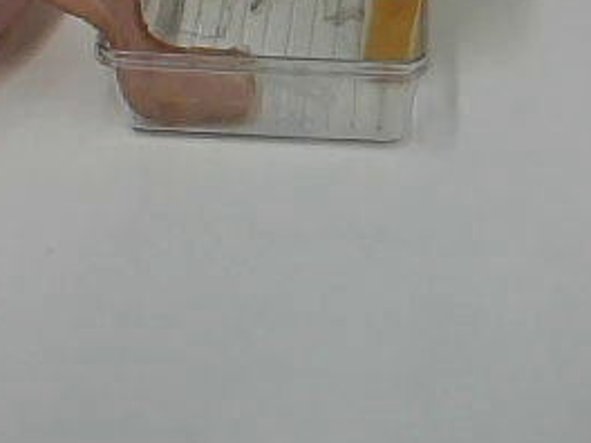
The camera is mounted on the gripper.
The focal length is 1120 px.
Question: Can you measure the surface at (563, 213) to the surface at (493, 365), in metres? No need to be exact.
Answer: 0.08 m.

Question: Estimate the camera's range to the surface at (491, 345). I need it in metres. No need to be exact.
Answer: 0.41 m.

Question: How much distance separates the camera from the surface at (83, 332), in metres? No need to be exact.
Answer: 0.41 m.

Question: Camera-to-surface at (72, 3) range, in metres? No need to be exact.
Answer: 0.43 m.

Question: How far does the camera sit from the surface at (209, 88), in metres? No need to be exact.
Answer: 0.45 m.

Question: Depth to the surface at (563, 213), please. I need it in metres. No need to be exact.
Answer: 0.45 m.

